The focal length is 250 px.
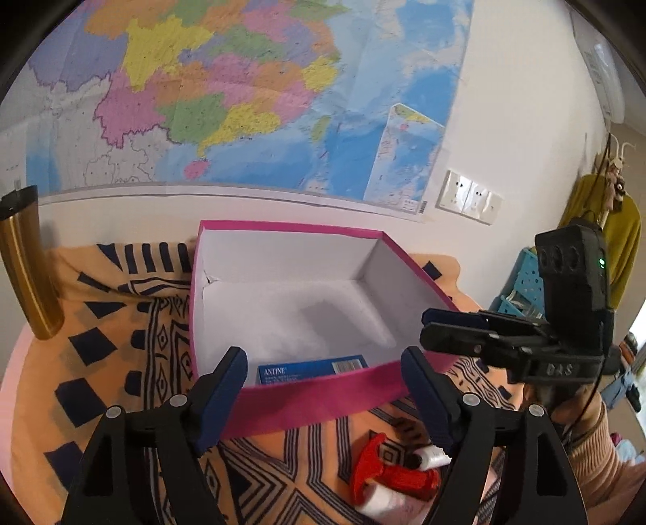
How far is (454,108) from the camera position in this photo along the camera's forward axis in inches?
13.40

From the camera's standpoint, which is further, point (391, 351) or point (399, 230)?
point (399, 230)

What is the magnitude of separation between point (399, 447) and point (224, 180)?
16.01 inches

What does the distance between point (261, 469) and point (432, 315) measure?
0.674 ft

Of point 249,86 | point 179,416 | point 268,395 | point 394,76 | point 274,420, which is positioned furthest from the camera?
point 394,76

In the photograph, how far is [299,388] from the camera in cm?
15.8

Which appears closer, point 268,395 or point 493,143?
point 268,395

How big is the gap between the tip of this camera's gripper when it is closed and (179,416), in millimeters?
84

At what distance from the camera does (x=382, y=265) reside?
412 millimetres

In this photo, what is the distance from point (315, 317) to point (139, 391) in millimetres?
257

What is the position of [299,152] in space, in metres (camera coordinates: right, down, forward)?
(-0.036, -0.192, 0.326)

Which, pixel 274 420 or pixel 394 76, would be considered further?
pixel 394 76

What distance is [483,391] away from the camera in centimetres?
30.6

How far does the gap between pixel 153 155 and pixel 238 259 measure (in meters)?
0.20

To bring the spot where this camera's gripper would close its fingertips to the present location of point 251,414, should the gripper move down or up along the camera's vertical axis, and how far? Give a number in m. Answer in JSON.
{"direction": "down", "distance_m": 0.064}

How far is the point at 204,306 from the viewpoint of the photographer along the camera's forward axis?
0.31 metres

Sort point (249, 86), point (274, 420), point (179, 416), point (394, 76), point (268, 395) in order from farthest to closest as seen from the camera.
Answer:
point (394, 76) > point (249, 86) > point (274, 420) > point (268, 395) > point (179, 416)

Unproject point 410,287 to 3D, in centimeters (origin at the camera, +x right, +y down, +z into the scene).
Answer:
(12.9, 0.5, 35.5)

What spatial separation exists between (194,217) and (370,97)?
327 millimetres

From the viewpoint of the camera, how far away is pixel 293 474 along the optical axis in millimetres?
177

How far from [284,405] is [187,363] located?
0.468ft

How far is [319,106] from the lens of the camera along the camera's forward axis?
11.48 inches

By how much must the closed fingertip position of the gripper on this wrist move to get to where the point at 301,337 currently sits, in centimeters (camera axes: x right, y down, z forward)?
(-2.9, 3.6, 19.2)

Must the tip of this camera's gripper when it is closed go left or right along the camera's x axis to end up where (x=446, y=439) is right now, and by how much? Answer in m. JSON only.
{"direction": "right", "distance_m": 0.039}

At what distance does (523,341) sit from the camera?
0.364ft

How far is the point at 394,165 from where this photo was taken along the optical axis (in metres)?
0.39

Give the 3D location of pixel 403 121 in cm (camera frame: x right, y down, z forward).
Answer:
(13.4, -27.4, 33.9)
